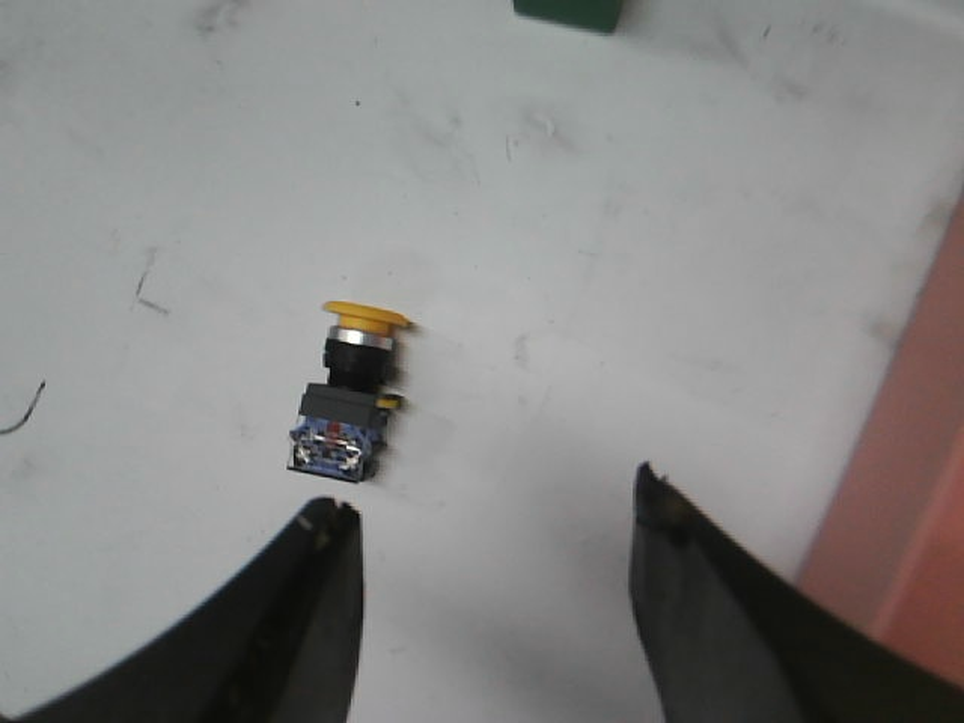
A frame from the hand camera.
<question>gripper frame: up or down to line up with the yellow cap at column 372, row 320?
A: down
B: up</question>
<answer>A</answer>
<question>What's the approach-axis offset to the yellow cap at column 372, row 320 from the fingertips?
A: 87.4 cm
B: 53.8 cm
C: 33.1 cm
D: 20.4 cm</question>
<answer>D</answer>
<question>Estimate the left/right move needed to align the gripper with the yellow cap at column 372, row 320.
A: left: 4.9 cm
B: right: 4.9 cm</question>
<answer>A</answer>
